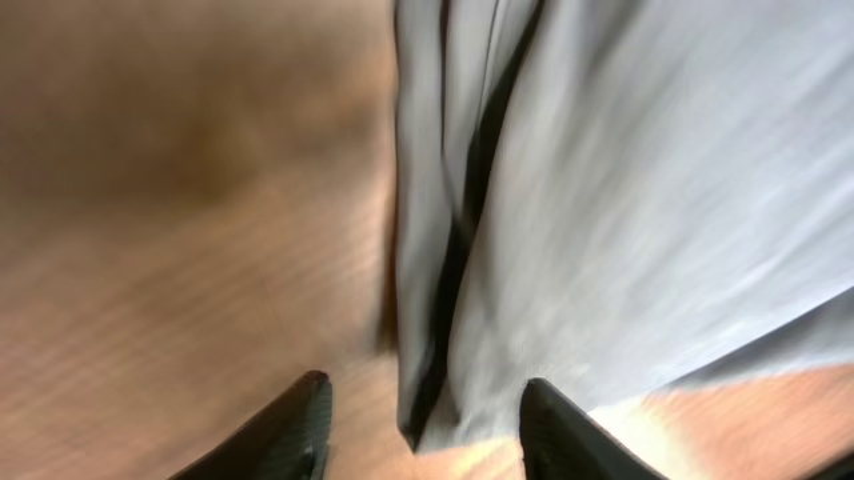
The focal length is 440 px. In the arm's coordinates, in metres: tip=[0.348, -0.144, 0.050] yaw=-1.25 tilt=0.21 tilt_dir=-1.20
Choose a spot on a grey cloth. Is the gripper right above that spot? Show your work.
Grey cloth: at (623, 275)
Spot straight below the gripper: (390, 271)
Offset right in the image: about 0.090 m
Offset up in the image: about -0.012 m
Image right, in the arm's axes = (cos(yaw), sin(yaw)) = (cos(-1.25), sin(-1.25)) = (0.315, -0.949)
Image up, in the arm's axes = (-sin(yaw), cos(yaw)) = (0.949, 0.315)
Move = offset right * image right + offset up * image up = 0.090 * (0.315, -0.949) + (-0.012) * (0.949, 0.315) = (0.017, -0.089) m
Target = tip + move = (0.348, -0.144) + (0.017, -0.089) = (0.365, -0.233) m
Length of the move = sqrt(0.017^2 + (-0.089)^2) = 0.091 m
Lined up (within 0.02 m)? 0.091 >= 0.02, so no
